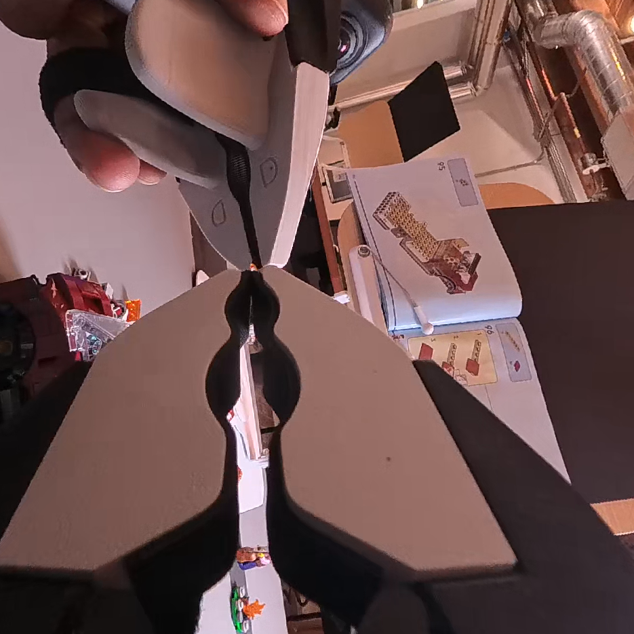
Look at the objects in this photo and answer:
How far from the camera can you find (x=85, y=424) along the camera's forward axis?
0.079 meters

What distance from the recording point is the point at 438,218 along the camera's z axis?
1.794 feet

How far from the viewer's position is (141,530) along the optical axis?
2.60 inches

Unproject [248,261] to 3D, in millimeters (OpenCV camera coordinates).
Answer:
(-20, -16, 152)

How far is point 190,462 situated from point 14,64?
0.268 meters

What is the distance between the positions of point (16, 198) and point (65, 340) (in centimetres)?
9.5

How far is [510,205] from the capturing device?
582 mm

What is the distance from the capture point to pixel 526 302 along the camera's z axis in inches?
21.18

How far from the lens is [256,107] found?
0.147 metres

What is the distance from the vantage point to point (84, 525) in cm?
6.6

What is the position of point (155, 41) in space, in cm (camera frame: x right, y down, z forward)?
(-3.9, -6.6, 12.5)

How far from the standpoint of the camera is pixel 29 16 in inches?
5.60

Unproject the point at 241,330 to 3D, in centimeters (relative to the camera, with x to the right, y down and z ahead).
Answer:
(-1.6, 0.3, 11.4)

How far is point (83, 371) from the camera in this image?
89 millimetres
